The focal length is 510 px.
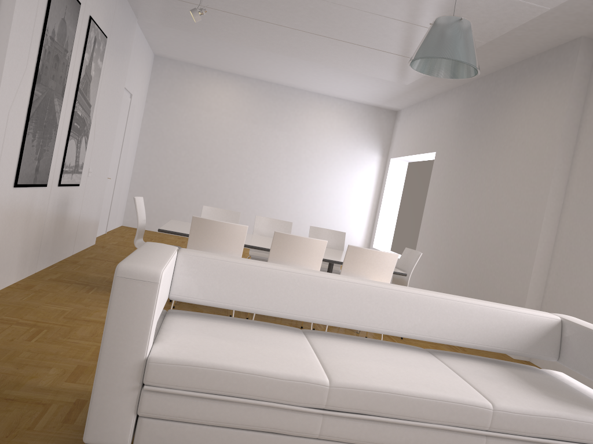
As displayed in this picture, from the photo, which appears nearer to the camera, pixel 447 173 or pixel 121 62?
pixel 121 62

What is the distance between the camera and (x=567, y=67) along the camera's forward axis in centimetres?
555

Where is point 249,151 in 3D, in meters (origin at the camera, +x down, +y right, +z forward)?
(-1.24, -0.98, 10.70)

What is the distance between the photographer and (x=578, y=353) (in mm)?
2842

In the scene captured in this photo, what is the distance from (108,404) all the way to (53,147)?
3.53 meters

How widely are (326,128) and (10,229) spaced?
24.7 feet

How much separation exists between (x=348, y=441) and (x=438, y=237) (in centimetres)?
608

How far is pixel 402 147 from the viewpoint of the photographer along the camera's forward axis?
33.9 feet

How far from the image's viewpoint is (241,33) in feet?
23.3

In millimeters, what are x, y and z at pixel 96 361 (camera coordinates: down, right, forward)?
(933, -1241, 3194)

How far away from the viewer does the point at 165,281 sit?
2199mm

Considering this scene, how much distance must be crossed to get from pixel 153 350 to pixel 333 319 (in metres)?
1.03

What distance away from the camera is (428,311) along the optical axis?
2.86 metres

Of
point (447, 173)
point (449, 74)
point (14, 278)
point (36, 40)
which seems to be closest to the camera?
point (449, 74)

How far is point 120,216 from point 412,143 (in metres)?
5.82

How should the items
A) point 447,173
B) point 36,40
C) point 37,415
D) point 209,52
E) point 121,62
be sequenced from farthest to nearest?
point 209,52 > point 447,173 > point 121,62 > point 36,40 > point 37,415

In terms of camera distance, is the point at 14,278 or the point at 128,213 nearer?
the point at 14,278

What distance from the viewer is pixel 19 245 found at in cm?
453

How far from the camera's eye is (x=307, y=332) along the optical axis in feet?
9.35

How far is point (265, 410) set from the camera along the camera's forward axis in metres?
2.11

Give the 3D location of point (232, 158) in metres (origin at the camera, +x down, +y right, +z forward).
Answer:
(-1.09, -1.33, 10.65)

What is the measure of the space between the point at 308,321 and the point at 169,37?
729 cm

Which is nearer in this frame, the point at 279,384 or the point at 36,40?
the point at 279,384
